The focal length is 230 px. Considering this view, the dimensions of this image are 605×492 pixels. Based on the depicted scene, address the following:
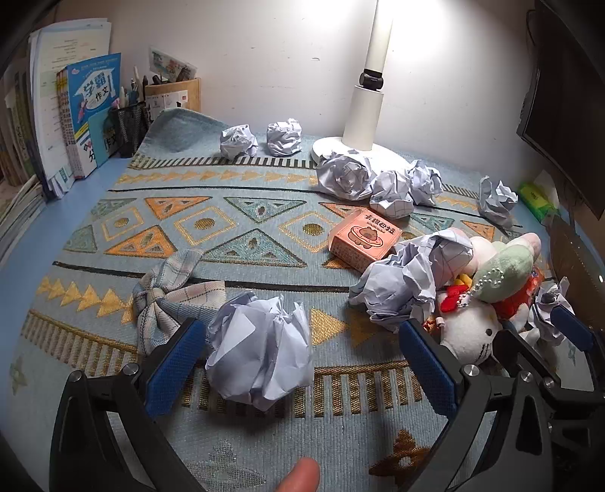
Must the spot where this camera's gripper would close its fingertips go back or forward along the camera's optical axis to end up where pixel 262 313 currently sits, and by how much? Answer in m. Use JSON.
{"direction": "back", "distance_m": 0.046}

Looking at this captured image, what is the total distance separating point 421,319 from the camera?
0.119 m

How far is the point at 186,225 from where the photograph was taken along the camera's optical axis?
0.196 metres

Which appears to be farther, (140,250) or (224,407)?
(140,250)

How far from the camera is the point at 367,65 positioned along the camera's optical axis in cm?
24.0

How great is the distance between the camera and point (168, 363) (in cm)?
6.9

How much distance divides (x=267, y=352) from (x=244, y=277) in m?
0.088

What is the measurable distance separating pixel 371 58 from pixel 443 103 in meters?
0.195

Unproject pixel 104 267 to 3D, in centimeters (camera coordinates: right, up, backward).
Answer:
(-17.1, -1.3, -14.9)

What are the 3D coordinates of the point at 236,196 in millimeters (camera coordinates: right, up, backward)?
(-66, 59, -234)

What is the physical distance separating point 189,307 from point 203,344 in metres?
0.023

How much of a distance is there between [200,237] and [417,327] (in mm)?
175

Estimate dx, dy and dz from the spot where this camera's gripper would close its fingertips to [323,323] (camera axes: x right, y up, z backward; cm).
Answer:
(1.6, -1.1, -1.5)

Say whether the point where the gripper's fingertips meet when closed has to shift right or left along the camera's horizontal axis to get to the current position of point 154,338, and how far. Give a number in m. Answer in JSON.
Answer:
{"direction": "left", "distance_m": 0.079}

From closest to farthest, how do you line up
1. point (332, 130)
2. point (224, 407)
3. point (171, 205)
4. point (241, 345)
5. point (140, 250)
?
point (241, 345)
point (224, 407)
point (140, 250)
point (171, 205)
point (332, 130)

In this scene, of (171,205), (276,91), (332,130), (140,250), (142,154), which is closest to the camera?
(140,250)

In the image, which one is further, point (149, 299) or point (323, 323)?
point (323, 323)

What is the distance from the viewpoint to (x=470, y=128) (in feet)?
1.119

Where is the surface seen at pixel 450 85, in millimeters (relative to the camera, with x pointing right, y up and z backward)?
(285, 318, -285)

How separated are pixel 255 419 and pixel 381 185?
22.8cm

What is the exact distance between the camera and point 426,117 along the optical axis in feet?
1.118

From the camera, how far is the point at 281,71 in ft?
0.976

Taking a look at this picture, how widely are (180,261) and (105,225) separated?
13.8 centimetres

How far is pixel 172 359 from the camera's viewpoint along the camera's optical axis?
7.2 cm

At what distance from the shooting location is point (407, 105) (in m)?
0.329

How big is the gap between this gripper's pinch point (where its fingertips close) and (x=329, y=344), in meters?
0.029

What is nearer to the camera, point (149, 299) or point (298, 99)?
point (149, 299)
